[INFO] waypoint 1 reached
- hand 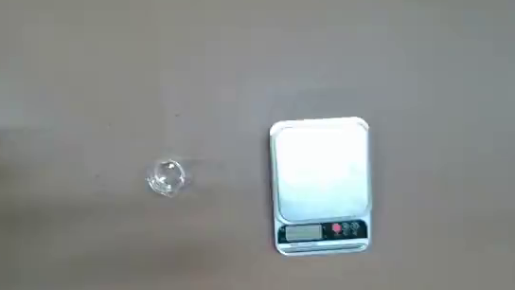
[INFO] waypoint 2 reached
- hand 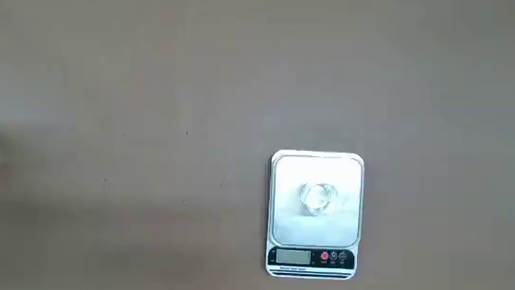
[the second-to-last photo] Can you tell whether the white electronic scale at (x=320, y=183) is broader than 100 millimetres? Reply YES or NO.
YES.

